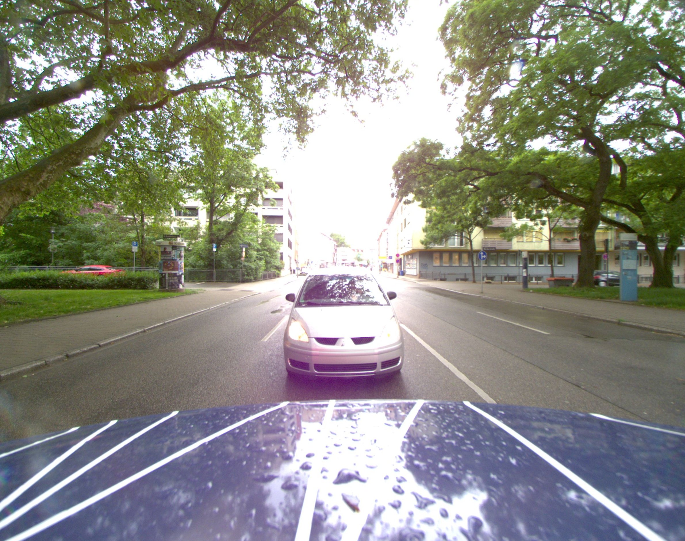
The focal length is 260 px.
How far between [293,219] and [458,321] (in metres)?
58.2

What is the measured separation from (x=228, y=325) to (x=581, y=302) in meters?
14.8

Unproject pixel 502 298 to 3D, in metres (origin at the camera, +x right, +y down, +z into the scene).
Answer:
(8.38, 1.47, 14.09)

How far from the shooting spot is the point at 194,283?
22.2 metres

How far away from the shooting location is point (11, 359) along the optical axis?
448 cm

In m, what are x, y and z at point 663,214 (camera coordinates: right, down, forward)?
(12.35, -2.17, 10.57)

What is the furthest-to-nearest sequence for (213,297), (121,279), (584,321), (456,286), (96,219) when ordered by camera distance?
(96,219) → (456,286) → (121,279) → (213,297) → (584,321)

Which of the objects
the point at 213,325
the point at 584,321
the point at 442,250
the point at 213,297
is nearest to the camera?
the point at 213,325

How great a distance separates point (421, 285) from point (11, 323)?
23.6 metres

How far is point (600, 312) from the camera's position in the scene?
970 centimetres

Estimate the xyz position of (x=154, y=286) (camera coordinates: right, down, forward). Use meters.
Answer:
(-12.27, 1.02, 16.55)

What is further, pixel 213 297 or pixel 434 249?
pixel 434 249

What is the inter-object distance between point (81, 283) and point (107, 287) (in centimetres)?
141

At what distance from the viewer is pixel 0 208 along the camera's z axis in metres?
7.25

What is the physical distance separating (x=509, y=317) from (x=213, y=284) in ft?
69.4

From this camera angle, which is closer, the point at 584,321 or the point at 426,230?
the point at 584,321

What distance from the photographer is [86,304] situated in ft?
29.2

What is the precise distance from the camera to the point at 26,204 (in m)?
7.92

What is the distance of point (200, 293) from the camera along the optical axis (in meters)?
15.0

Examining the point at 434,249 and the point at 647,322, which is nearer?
the point at 647,322

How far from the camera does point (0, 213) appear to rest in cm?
723

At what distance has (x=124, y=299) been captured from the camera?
1093 centimetres

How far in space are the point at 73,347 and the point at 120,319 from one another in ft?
9.31
